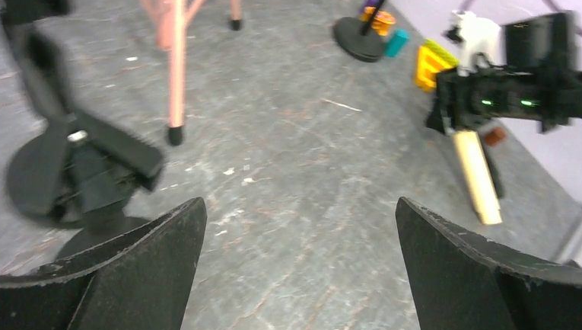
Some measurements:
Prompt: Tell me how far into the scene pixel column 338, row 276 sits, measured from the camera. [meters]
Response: 0.376 m.

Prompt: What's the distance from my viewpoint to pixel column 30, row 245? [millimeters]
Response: 295 mm.

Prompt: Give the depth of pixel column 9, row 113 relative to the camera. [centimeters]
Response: 34.8 cm.

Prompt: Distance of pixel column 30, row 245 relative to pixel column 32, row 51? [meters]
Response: 0.237 m.

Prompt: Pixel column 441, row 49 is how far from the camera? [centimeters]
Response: 69.8 cm.

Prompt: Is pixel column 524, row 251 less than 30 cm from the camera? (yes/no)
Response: No.

